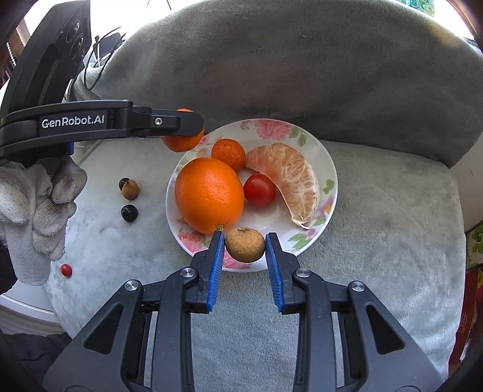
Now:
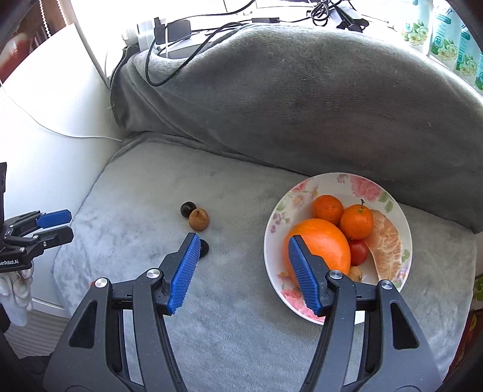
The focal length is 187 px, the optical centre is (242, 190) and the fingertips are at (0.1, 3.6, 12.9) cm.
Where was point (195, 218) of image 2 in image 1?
[126, 188]
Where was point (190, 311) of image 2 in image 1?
[125, 271]
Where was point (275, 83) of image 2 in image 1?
[156, 60]
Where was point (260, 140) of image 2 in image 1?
[170, 112]
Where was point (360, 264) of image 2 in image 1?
[269, 204]
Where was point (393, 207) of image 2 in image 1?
[307, 140]
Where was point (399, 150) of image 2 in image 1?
[289, 78]
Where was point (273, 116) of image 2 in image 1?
[165, 86]
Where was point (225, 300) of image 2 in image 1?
[148, 256]
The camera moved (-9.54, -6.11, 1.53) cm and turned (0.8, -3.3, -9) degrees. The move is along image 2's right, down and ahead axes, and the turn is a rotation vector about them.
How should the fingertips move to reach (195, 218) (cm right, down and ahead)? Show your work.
Match in image 1: (126, 188)
Lens distortion: too large to triangulate
Depth: about 23.0 cm
Right of the camera: about -5.9 cm
Down from the camera: about 3.7 cm
From the fingertips = (right, down, depth) - fingertips = (-5.9, 3.7, 23.0) - (0.1, 3.6, 12.9) = (-6.0, 0.1, 10.1) cm
Would closing now pinch that exact spot? no
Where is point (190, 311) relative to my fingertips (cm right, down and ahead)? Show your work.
Match in image 1: (125, 271)
Lens distortion: too large to triangulate
Depth: about 18.4 cm
Right of the camera: about -6.2 cm
Down from the camera: about 14.6 cm
From the fingertips = (right, down, depth) - fingertips = (-6.2, 14.6, 18.4) - (0.1, 3.6, 12.9) = (-6.3, 11.0, 5.5) cm
Would closing now pinch that exact spot? no
